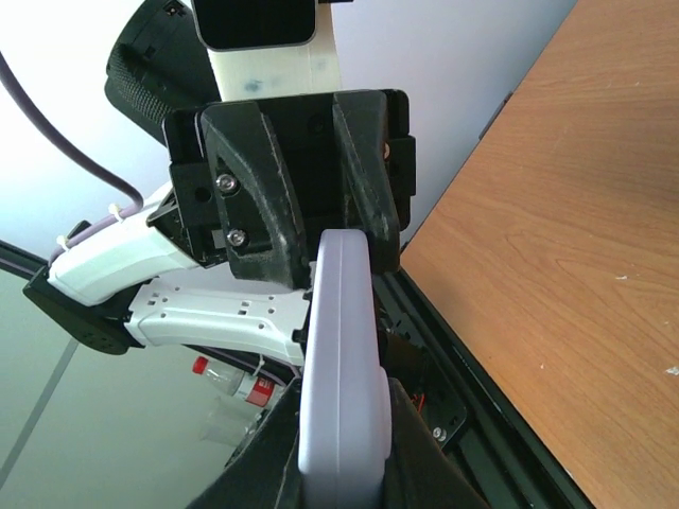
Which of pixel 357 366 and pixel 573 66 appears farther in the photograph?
pixel 573 66

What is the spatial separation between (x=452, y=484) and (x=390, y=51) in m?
0.67

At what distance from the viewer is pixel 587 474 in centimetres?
27.2

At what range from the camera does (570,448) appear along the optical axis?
29.0 cm

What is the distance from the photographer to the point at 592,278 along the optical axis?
1.116 ft

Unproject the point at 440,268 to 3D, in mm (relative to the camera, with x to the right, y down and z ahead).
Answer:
(134, 21, 547)

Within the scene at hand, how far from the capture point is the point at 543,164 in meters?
0.46

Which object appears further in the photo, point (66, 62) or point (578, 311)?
point (66, 62)

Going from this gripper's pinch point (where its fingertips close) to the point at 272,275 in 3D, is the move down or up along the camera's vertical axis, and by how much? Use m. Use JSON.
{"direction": "up", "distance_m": 0.026}

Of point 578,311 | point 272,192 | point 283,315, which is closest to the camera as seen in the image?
point 272,192

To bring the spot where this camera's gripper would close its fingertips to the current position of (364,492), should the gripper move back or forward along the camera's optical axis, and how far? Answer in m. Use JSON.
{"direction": "back", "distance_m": 0.038}

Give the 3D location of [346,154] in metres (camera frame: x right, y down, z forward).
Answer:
(0.002, -0.031, 0.131)

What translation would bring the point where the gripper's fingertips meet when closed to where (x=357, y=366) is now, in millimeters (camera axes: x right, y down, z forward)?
(1, -15, -31)

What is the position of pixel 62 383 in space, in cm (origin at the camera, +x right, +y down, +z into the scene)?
(-54.6, 25.8, 80.8)

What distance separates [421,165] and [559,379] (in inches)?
17.83

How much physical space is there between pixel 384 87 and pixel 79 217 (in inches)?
20.16

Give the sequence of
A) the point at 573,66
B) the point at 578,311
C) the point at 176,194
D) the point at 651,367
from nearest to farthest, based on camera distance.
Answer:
1. the point at 176,194
2. the point at 651,367
3. the point at 578,311
4. the point at 573,66

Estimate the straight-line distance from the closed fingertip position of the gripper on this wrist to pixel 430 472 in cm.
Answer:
3.9

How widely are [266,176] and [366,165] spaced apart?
29mm

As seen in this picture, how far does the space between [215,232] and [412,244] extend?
1.629 feet

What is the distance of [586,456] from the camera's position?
0.28m

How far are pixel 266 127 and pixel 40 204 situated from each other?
64.1 cm

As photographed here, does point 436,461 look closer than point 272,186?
Yes

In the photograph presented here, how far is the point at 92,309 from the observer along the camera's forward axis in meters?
0.42

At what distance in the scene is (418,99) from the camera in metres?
0.66

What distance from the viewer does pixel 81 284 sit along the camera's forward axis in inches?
15.45

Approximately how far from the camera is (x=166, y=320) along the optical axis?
0.43 m
